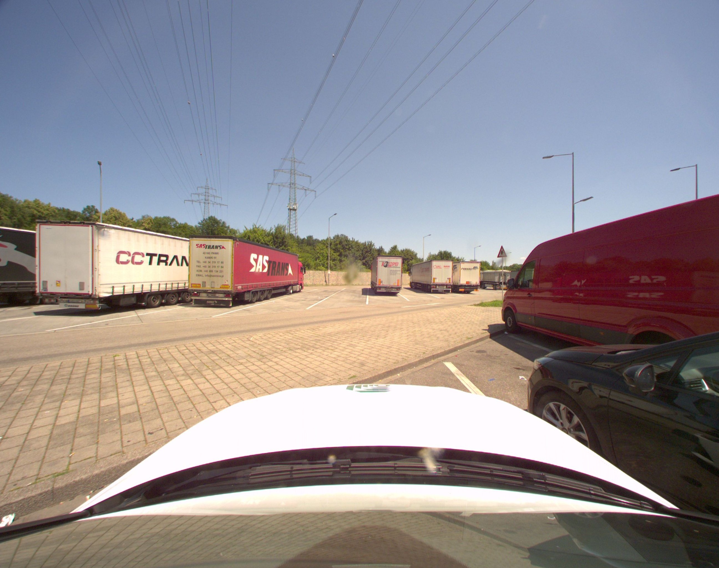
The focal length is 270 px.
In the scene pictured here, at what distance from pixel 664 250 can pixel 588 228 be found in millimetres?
1596

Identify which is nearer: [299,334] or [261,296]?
[299,334]

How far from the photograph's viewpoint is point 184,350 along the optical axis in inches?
214

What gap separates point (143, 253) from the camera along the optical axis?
13771mm

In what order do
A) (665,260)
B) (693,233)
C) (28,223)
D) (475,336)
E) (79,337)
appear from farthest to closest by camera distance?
(28,223) > (79,337) > (475,336) > (665,260) > (693,233)

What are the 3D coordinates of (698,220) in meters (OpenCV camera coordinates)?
(4.04, -0.74, 3.26)

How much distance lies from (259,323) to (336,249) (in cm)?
4646

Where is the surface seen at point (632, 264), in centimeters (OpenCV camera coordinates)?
(404, -26, 405)

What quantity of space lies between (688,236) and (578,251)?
1.95m

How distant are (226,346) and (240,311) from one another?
9.22 meters

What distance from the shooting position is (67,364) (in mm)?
4491

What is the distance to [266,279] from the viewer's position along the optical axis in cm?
1983

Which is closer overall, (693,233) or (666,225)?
(693,233)

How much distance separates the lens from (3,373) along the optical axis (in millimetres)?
4086

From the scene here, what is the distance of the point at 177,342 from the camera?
667cm

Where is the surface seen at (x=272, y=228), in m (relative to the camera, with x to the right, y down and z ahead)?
(-15.36, -8.90, 45.09)

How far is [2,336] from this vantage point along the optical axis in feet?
26.3

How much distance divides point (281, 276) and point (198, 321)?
1280cm

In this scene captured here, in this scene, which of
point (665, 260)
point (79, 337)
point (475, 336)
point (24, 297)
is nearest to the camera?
point (665, 260)

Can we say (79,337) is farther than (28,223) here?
No

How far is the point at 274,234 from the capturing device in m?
44.8

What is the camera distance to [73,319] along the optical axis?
36.6ft

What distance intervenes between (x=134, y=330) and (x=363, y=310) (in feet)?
30.8
